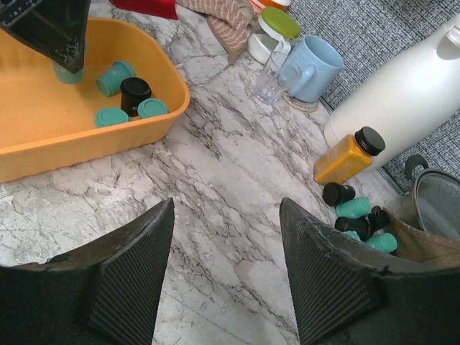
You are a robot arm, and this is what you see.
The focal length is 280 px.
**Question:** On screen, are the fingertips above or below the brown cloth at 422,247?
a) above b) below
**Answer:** a) above

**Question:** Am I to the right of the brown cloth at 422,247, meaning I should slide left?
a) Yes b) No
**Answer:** b) No

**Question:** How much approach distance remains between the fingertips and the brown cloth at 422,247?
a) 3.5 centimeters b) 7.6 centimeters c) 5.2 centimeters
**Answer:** b) 7.6 centimeters

